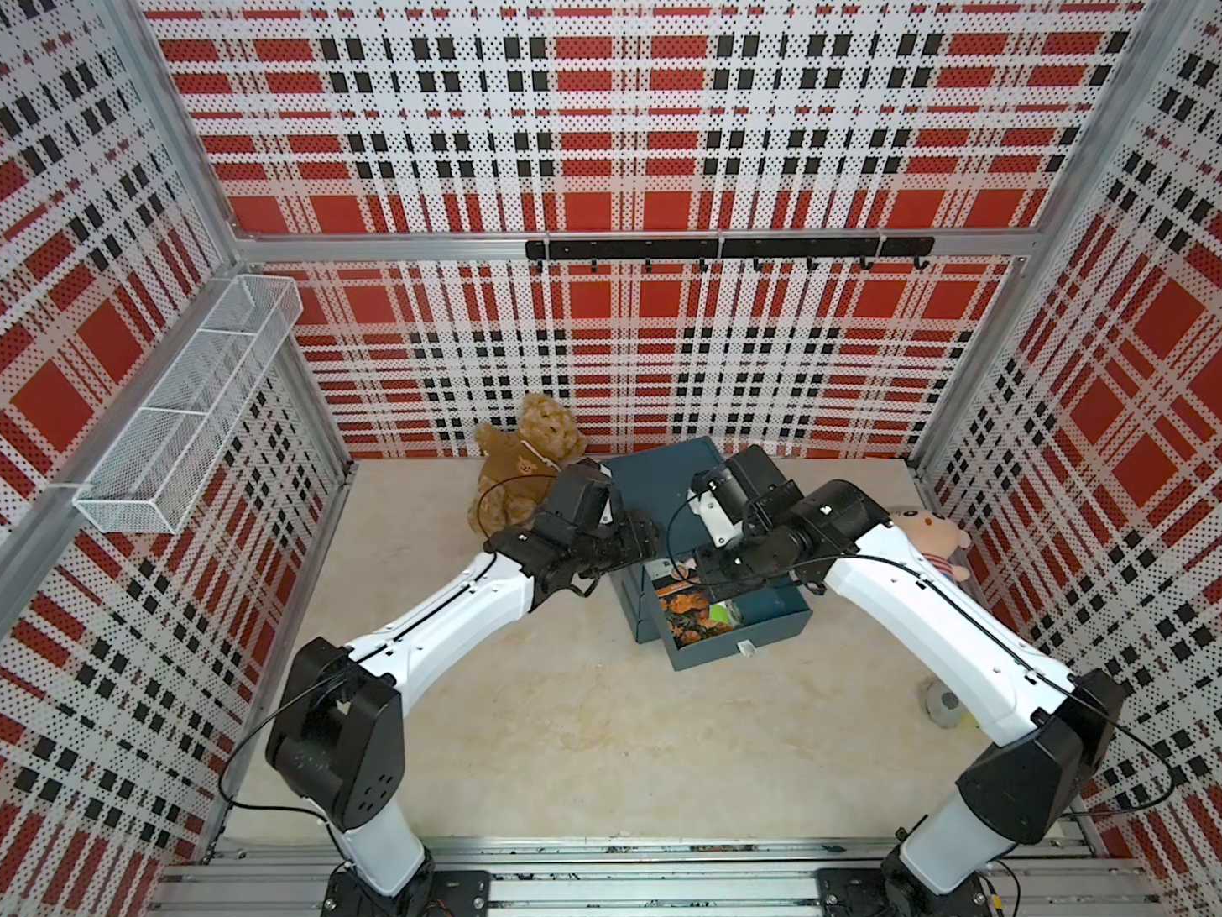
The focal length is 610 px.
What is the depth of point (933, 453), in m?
1.221
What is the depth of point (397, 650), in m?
0.491
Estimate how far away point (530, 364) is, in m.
1.121
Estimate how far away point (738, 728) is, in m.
0.897
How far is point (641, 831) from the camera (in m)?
0.814
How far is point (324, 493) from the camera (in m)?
1.249
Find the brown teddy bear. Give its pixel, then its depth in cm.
(521, 464), 112.0 cm
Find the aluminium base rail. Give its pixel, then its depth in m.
(581, 887), 0.775 m
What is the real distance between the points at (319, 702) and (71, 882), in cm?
43.4
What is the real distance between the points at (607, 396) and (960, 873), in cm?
89.6
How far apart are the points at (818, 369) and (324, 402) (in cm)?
93.6
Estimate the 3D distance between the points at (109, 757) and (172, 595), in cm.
20.0
